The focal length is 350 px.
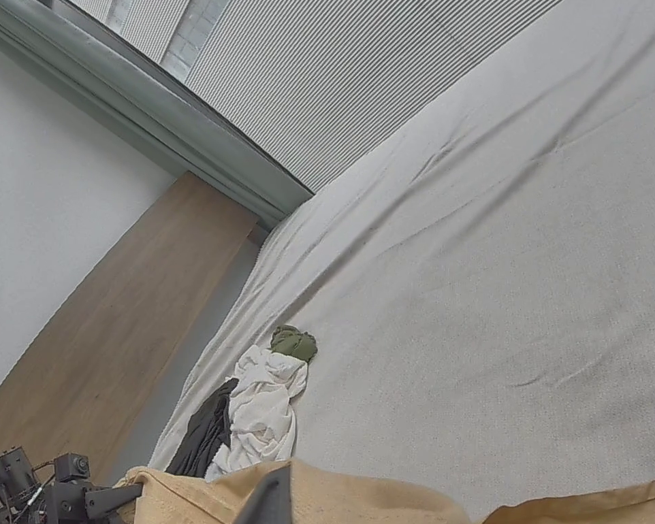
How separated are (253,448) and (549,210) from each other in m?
0.49

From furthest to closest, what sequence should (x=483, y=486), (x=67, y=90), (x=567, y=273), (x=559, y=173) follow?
(x=67, y=90)
(x=559, y=173)
(x=567, y=273)
(x=483, y=486)

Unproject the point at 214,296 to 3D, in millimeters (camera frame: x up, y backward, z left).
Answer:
(-130, -1316, 436)

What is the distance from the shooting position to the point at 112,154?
4.419ft

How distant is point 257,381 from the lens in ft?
1.79

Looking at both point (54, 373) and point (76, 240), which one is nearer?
point (54, 373)

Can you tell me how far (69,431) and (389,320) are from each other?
0.93 metres

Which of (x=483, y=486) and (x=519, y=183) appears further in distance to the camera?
(x=519, y=183)

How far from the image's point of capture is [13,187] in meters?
0.99

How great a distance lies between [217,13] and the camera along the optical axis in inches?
44.49

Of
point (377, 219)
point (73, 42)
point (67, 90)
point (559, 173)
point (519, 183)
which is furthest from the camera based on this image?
point (67, 90)

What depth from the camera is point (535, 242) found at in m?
0.36

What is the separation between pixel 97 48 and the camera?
112.0 cm

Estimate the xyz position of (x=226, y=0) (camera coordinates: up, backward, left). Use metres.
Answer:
(0.962, -1.091, 0.347)

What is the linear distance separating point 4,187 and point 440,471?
1.52 meters

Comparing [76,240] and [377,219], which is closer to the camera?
[377,219]

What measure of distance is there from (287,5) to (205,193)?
82.1cm

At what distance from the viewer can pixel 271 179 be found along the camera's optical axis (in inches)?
56.04

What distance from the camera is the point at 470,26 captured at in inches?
38.45

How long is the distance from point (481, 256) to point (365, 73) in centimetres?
100.3

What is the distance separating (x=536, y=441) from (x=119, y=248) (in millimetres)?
1284

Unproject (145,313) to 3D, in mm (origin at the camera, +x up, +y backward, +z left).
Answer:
(-166, -1073, 606)

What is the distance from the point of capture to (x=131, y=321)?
3.380 feet
